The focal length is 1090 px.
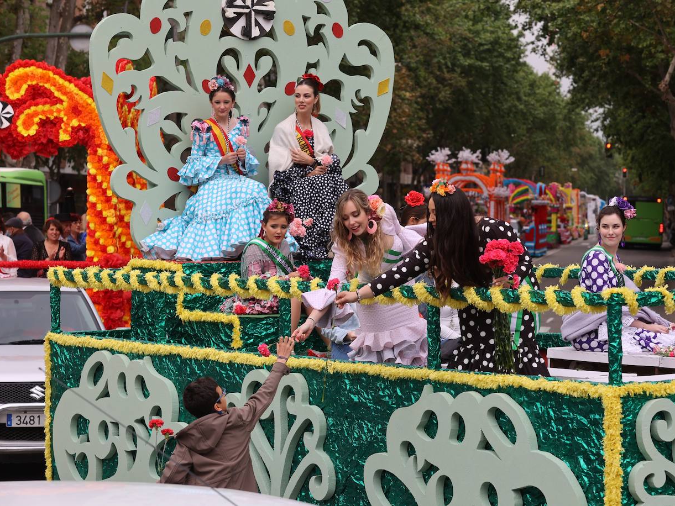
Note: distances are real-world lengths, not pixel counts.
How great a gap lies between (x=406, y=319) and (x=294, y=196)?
2794mm

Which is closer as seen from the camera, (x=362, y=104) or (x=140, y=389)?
(x=140, y=389)

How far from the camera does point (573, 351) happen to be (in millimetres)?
6851

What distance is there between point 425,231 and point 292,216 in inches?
38.7

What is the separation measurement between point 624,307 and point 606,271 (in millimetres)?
800

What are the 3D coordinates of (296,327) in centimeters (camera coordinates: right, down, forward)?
(-24, 42, 620)

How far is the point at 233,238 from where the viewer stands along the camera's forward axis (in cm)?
828

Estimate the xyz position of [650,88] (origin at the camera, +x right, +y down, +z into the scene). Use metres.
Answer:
(7.93, -4.18, 27.44)

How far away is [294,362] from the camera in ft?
19.3

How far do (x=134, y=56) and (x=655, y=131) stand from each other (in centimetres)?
3061

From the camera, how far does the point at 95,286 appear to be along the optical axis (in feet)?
24.0

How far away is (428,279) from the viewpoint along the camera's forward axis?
23.7 ft

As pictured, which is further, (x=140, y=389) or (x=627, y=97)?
(x=627, y=97)

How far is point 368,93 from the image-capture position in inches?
369

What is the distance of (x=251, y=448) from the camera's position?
6.11 m

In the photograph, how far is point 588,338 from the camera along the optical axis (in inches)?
268

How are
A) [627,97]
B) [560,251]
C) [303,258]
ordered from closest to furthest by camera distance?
1. [303,258]
2. [627,97]
3. [560,251]

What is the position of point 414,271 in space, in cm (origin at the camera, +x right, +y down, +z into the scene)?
(38, 9, 533)

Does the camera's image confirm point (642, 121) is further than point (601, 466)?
Yes

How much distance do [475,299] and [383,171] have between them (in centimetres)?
4155

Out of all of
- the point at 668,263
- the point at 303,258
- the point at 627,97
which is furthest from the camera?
the point at 668,263

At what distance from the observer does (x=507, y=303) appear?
186 inches

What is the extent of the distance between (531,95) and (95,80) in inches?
2047
